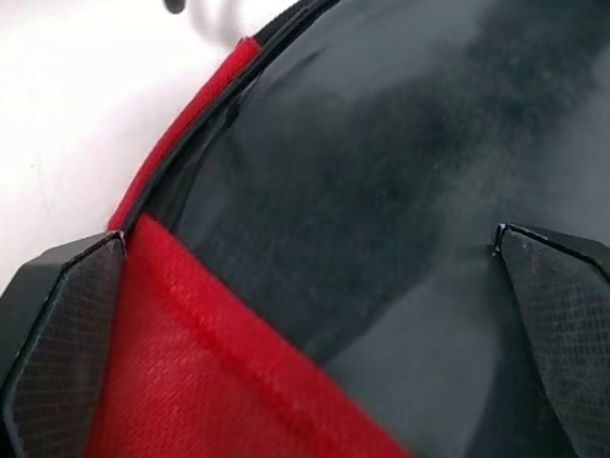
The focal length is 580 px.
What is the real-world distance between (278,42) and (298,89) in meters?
0.010

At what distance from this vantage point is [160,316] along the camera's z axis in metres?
0.094

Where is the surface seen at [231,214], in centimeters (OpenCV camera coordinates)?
(-1.4, -0.3, 10.5)

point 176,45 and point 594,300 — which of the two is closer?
point 594,300

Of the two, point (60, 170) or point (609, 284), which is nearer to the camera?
point (609, 284)

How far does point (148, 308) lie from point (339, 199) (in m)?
0.040

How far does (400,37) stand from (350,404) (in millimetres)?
76

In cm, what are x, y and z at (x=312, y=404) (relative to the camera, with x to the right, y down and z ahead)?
(0.1, 2.6, 8.8)

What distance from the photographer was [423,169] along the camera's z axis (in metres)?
0.113

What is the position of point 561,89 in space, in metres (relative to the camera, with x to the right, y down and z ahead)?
(0.053, -0.029, 0.122)

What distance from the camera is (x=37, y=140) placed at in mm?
130

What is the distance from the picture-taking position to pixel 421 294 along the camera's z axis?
4.06 inches

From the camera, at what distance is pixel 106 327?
9.0cm

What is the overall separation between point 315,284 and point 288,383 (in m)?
0.019

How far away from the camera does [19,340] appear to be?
63 millimetres

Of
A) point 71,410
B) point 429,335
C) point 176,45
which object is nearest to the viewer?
point 71,410

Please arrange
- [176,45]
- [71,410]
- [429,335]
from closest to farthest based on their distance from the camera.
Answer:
[71,410]
[429,335]
[176,45]

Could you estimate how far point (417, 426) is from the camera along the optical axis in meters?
0.094

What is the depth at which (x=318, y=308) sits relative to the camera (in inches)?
3.97

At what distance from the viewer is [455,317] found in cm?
10.2

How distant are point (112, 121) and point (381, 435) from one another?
0.093 m

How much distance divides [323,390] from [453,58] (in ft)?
0.242

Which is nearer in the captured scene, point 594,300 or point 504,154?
point 594,300
